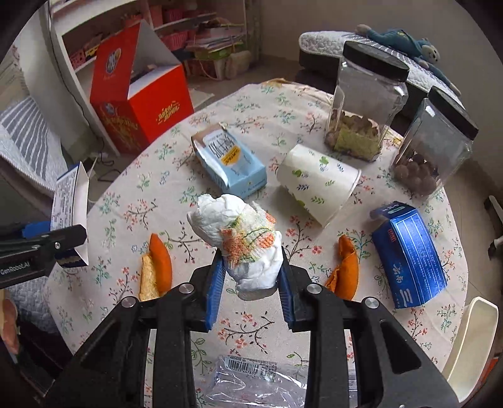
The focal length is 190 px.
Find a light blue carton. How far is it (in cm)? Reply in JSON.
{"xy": [228, 160], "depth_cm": 24.1}
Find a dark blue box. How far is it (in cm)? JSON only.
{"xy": [402, 241], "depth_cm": 16.4}
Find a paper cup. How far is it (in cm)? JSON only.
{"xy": [322, 183], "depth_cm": 19.9}
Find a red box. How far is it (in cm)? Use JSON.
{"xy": [137, 112], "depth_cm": 45.3}
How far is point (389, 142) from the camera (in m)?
0.289
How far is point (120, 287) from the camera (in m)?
0.188
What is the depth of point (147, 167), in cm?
28.5
